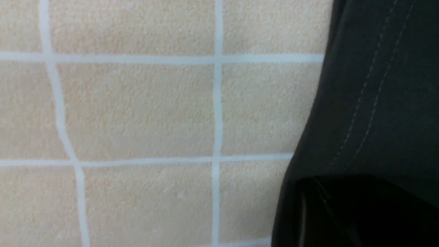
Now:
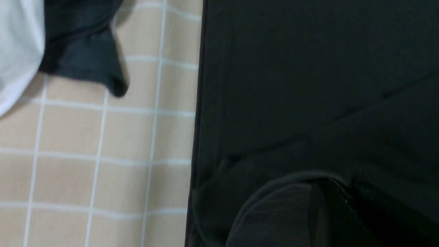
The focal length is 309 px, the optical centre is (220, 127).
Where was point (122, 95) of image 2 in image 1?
out of view
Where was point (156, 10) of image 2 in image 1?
out of view
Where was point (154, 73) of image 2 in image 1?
out of view
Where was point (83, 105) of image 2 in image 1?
out of view
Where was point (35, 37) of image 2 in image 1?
out of view
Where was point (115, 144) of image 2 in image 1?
out of view
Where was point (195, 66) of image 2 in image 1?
out of view
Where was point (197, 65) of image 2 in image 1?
out of view
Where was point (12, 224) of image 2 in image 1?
out of view
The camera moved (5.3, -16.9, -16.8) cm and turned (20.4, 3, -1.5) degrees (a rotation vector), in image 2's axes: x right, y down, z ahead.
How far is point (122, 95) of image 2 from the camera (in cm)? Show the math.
Match in image 1: out of view, so can't triangulate
Depth by eye ≈ 25.6 cm
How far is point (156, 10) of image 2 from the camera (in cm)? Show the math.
Match in image 1: out of view, so can't triangulate
Depth by eye ≈ 25.9 cm
